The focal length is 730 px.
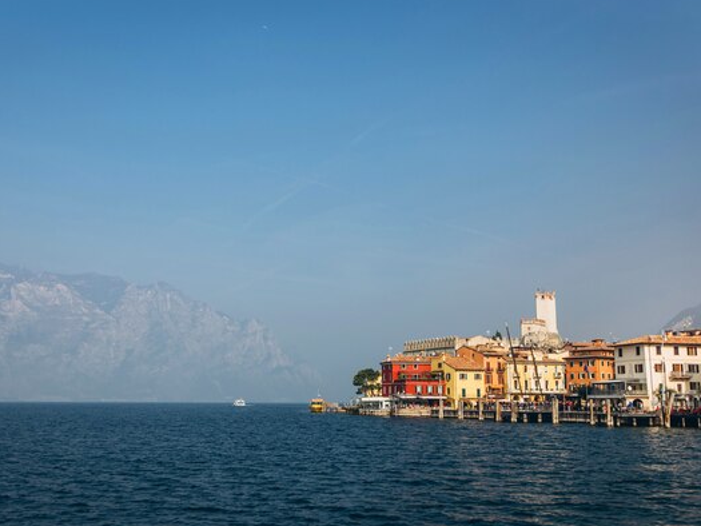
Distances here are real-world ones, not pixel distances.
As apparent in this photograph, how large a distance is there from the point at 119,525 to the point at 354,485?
1906 centimetres

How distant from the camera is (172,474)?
58.7 meters

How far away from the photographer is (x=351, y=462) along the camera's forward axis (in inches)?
2625

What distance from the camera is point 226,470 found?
202 ft

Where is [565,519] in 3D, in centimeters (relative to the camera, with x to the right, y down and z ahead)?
(1164, 1396, 3991)

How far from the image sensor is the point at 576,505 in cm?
4402

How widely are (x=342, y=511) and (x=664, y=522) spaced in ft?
57.3

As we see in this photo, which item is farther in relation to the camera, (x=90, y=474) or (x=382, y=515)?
(x=90, y=474)

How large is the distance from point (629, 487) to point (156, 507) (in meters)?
31.2

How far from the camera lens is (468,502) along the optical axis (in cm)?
4541

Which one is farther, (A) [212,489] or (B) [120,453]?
(B) [120,453]

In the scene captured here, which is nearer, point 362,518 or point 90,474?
point 362,518

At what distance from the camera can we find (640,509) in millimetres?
42555

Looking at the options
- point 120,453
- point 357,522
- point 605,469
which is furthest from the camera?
point 120,453

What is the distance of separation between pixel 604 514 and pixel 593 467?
19857mm

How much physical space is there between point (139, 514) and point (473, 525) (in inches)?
741

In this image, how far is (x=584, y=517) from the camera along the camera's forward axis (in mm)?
40541

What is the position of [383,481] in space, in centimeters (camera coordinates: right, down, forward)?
(248, 1631, 5451)

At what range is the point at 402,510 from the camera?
141 ft

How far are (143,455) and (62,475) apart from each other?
17.1 m

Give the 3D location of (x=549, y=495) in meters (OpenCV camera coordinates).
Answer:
(12.76, 14.99, 47.25)

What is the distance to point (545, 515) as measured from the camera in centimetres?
4105

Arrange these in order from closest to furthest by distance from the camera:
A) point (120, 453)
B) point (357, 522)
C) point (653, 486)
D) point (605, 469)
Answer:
1. point (357, 522)
2. point (653, 486)
3. point (605, 469)
4. point (120, 453)
